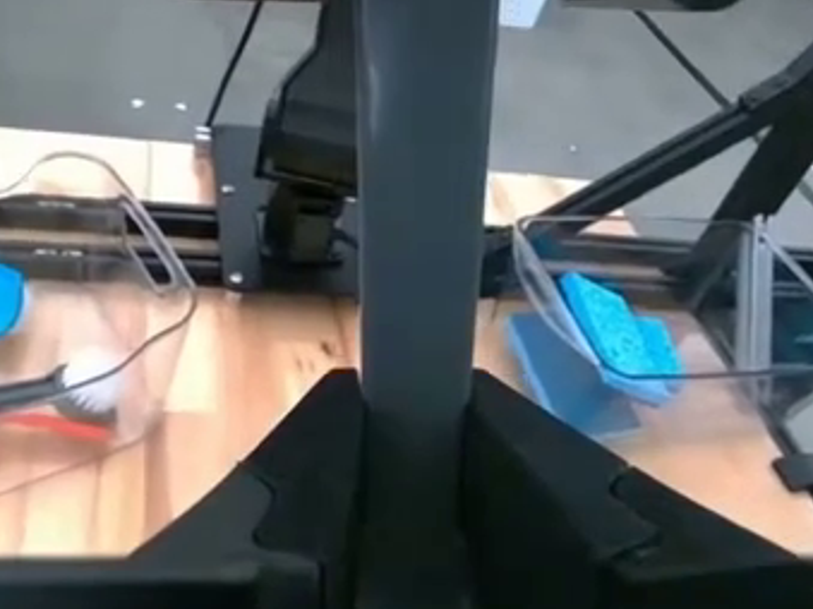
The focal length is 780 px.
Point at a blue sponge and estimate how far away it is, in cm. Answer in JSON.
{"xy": [631, 341], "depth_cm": 59.1}
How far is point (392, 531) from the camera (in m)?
0.094
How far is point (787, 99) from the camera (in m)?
0.562
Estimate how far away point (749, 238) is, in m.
0.638
